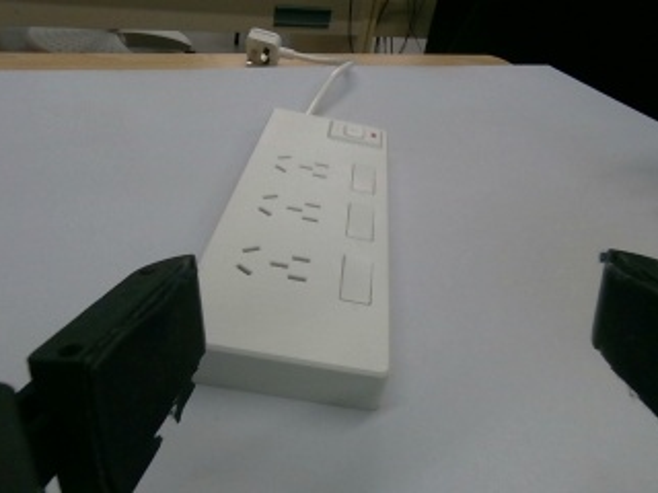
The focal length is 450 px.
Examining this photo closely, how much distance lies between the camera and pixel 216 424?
0.17m

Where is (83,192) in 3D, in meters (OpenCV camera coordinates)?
(-0.137, -0.031, 0.255)

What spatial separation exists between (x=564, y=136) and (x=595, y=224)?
0.17 m

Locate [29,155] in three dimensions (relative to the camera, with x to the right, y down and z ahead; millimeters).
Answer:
(-179, -55, 273)

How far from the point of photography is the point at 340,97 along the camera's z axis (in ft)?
1.40

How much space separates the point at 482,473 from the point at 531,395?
0.163 feet

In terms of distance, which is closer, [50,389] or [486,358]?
[50,389]

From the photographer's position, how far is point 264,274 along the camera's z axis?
0.20 metres

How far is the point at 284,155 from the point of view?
275 mm

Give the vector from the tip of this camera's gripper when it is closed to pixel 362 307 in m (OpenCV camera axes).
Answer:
(-0.001, 0.019, 0.078)

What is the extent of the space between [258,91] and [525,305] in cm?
29.2

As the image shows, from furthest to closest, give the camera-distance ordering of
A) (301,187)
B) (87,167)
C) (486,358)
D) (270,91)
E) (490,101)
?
(490,101)
(270,91)
(87,167)
(301,187)
(486,358)

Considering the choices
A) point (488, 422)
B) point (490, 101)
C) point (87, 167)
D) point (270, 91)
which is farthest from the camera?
point (490, 101)

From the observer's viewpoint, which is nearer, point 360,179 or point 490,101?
point 360,179

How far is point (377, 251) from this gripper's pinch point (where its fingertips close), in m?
0.11

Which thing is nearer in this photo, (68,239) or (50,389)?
(50,389)

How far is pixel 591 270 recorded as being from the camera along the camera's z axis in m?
0.28

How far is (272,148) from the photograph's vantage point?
0.914ft

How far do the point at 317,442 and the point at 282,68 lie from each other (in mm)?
392

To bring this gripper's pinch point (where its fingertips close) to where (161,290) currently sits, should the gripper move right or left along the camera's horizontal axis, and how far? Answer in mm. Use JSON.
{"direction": "left", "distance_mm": 45}

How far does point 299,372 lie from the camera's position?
16.9 cm

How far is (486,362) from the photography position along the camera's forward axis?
207 mm

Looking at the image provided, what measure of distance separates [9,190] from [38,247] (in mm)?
54

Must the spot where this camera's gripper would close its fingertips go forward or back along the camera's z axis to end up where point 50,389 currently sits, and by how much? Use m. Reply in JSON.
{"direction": "back", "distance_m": 0.052}

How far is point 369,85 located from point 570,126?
9.06 inches

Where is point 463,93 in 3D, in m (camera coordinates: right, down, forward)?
(0.154, -0.175, 0.501)

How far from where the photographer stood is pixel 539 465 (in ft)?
0.56
